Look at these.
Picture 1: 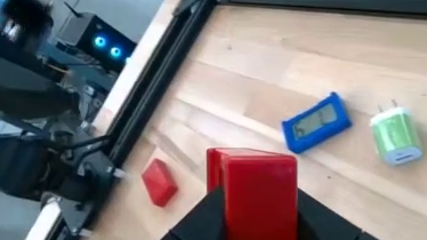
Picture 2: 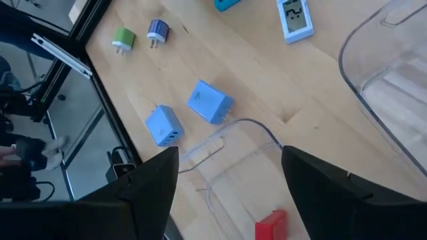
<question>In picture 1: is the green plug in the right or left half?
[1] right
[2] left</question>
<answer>[1]</answer>
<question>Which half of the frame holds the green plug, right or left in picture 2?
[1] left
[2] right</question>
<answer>[1]</answer>
